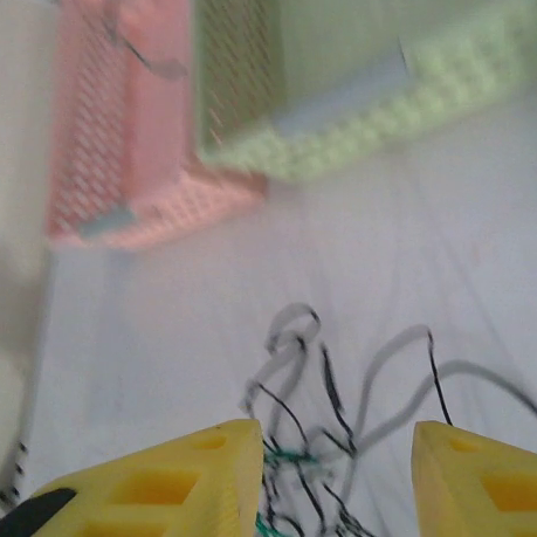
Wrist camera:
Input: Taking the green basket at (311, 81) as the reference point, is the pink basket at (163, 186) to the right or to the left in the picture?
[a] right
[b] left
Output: [b] left
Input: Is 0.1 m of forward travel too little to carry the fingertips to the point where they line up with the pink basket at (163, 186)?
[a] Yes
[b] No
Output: [a] Yes
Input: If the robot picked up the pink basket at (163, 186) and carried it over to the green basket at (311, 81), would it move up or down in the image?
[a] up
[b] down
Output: [a] up
